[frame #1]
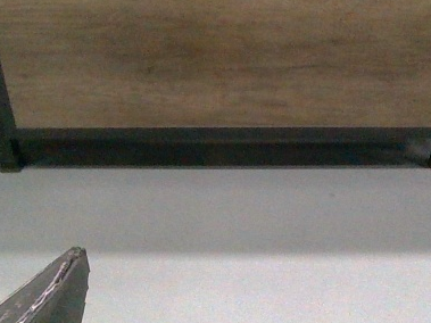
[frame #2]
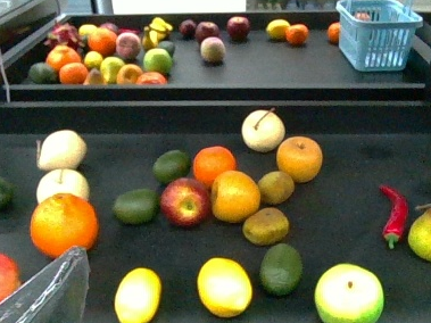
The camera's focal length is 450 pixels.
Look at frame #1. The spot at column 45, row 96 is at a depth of 99.4 cm.
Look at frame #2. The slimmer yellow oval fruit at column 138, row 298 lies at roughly 56.7 cm from the camera.
